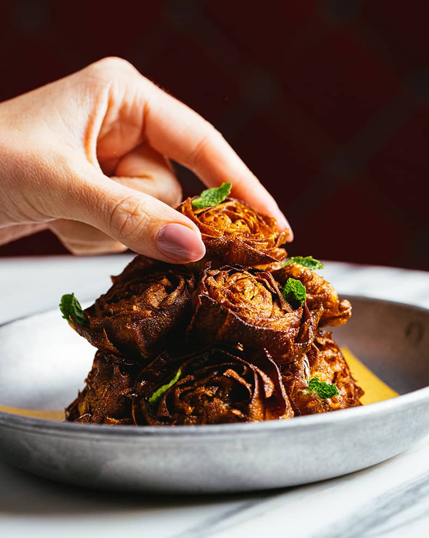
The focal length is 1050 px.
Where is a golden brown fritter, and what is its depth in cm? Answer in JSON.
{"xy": [211, 389], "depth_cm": 38.4}
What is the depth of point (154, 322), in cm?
39.9
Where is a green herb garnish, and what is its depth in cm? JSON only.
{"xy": [304, 262], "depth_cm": 44.5}
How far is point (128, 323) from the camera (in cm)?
40.0
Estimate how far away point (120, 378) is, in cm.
40.9
